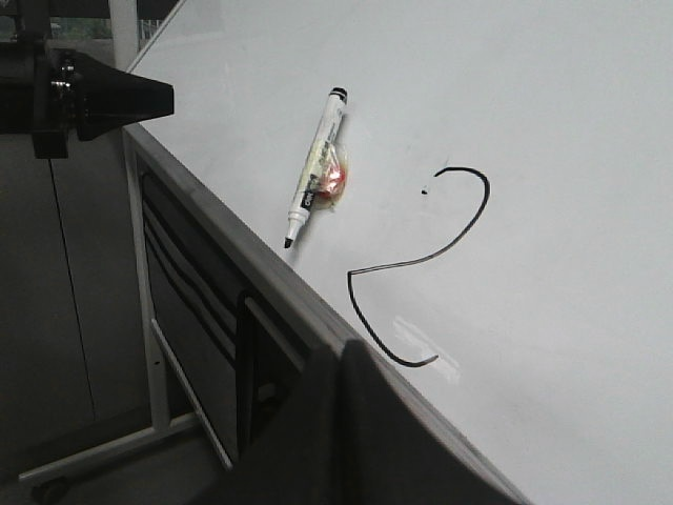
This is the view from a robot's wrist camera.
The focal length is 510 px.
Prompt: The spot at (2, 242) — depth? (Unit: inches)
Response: 35.1 inches

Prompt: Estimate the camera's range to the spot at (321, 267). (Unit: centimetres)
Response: 36.3 centimetres

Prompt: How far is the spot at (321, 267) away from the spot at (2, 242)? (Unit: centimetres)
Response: 77.4 centimetres

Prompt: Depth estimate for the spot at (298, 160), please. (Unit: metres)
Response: 0.438 metres

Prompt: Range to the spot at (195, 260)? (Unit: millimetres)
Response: 609 millimetres

